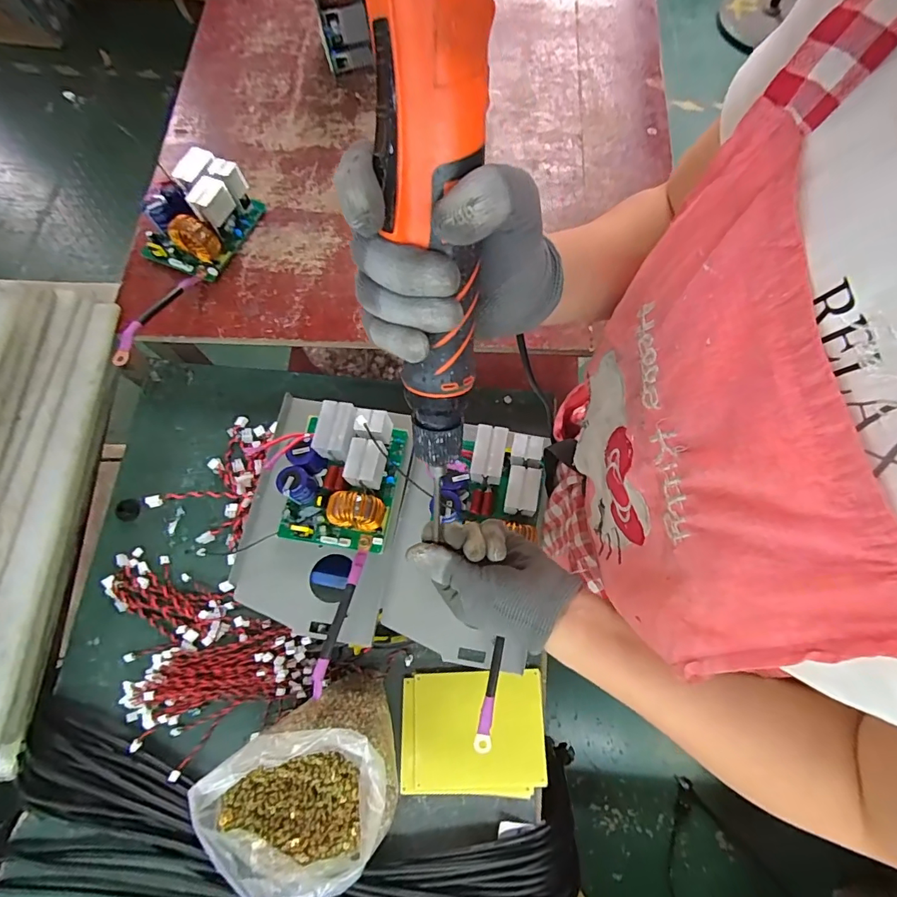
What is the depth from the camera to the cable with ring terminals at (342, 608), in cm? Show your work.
Edges: (365, 537), (312, 698)
Real span parallel to the image plane ~ 18.2 cm
Apparent span = sqrt((365 - 312)**2 + (698 - 537)**2) = 169 px
Focal length ~ 460 px
Distance from the camera = focal length * real span / apparent span = 460 * 18.2 / 169 = 49.5 cm
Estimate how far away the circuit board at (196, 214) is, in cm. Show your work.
Edges: (236, 163), (161, 264)
Real span parallel to the image plane ~ 17.7 cm
Apparent span = sqrt((236 - 161)**2 + (264 - 163)**2) = 126 px
Distance from the camera = focal length * real span / apparent span = 460 * 17.7 / 126 = 64.6 cm
